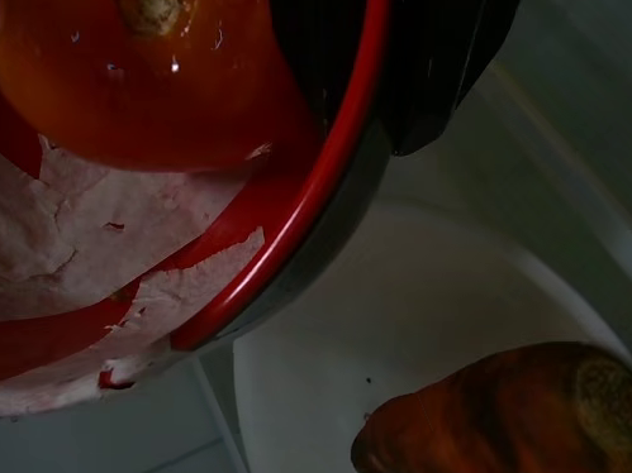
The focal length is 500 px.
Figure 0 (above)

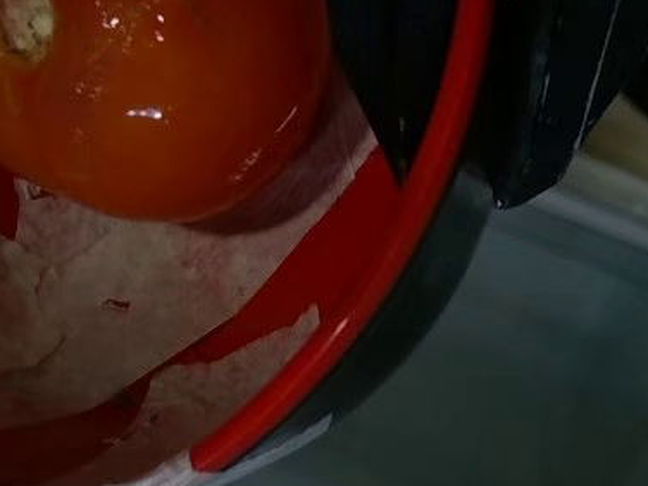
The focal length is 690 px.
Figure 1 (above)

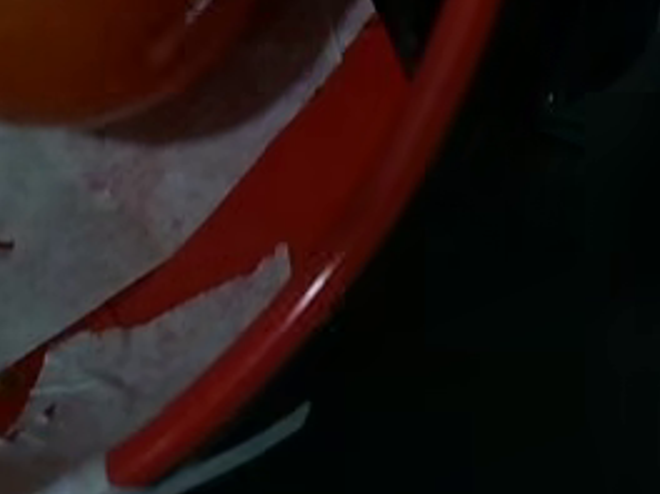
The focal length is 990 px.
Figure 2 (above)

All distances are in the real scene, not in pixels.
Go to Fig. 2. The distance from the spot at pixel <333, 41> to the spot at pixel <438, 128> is 1.9 inches.
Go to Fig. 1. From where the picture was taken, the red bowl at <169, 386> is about 5.1 inches away.
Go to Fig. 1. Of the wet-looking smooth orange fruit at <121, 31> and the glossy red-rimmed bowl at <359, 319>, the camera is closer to the glossy red-rimmed bowl.
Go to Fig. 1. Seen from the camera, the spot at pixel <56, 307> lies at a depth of 5.8 inches.
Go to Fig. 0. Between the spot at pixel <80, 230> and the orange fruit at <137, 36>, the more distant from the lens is the spot at pixel <80, 230>.
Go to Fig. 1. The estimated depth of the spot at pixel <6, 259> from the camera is 5.9 inches.
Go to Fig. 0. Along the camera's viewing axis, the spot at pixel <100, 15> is 3.3 inches out.
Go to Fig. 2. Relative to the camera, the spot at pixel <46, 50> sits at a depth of 4.0 inches.
